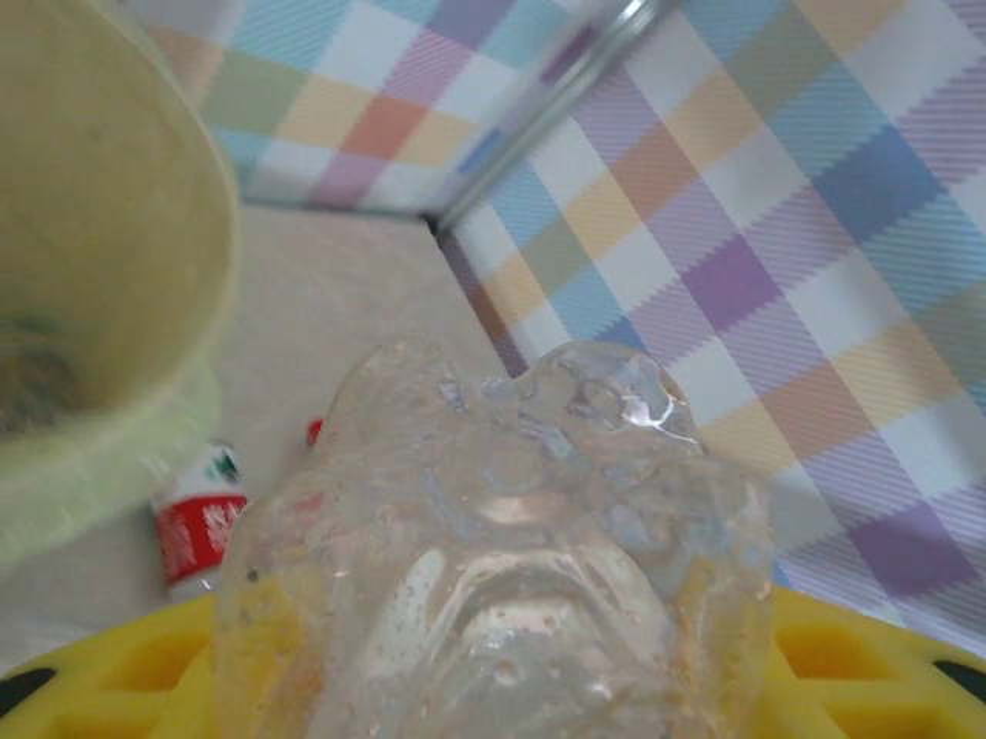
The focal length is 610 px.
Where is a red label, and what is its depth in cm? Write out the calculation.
Location: (193, 527)
Edge pixels: (198, 498), (211, 567)
Size in pixels = √((211 - 198)² + (567 - 498)²) = 70 px
Physical size ≈ 4.8 cm
Depth = focal length · physical size / size in pixels = 610 · 4.8 / 70 = 41.8 cm
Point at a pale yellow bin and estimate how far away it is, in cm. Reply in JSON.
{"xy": [117, 191], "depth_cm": 27.4}
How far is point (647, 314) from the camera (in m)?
0.794
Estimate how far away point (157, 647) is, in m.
0.067
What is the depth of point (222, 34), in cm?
51.3
